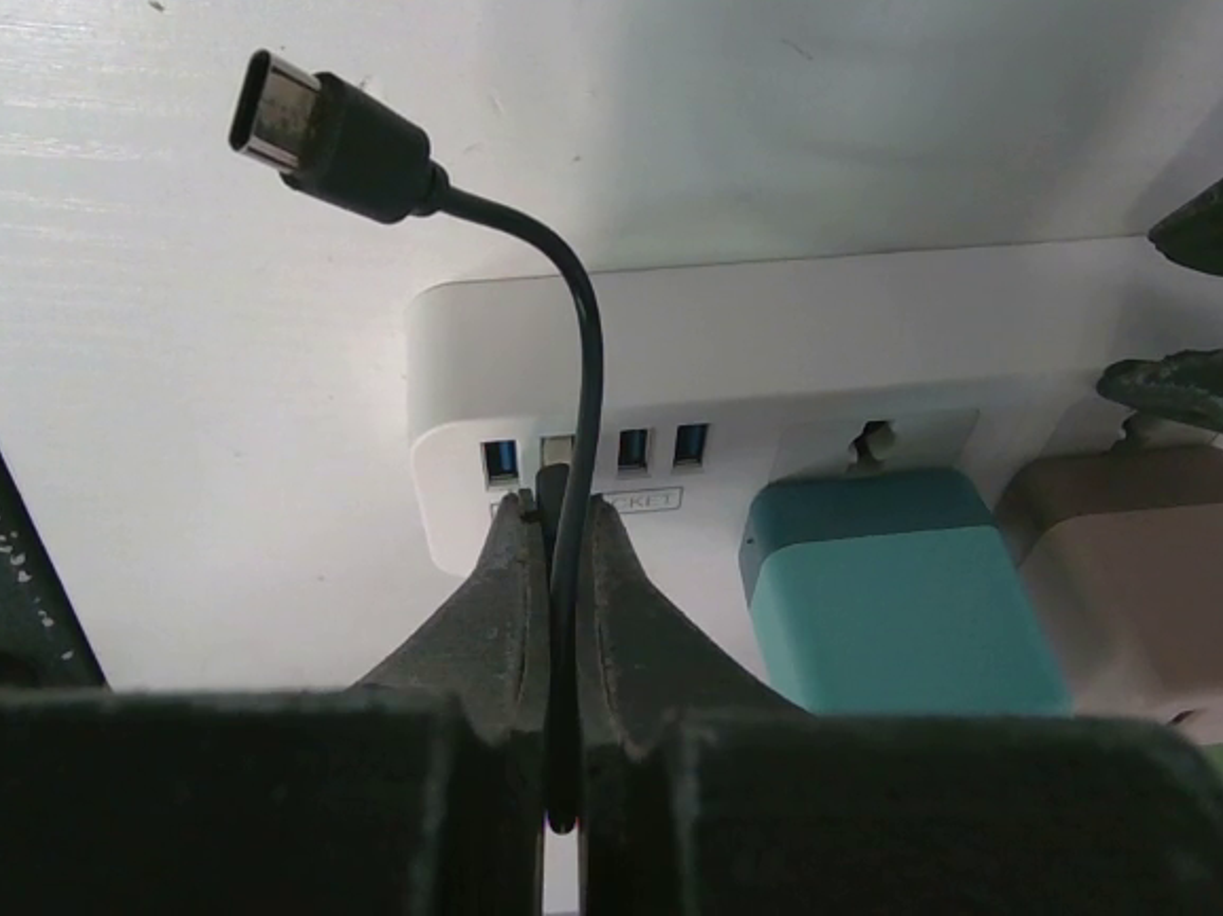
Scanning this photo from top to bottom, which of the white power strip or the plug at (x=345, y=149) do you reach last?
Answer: The white power strip.
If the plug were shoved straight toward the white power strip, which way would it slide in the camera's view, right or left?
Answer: Right.
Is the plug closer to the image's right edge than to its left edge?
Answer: No.
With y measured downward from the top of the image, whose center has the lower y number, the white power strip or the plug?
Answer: The plug.
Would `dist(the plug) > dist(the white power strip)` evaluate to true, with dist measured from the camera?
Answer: No.
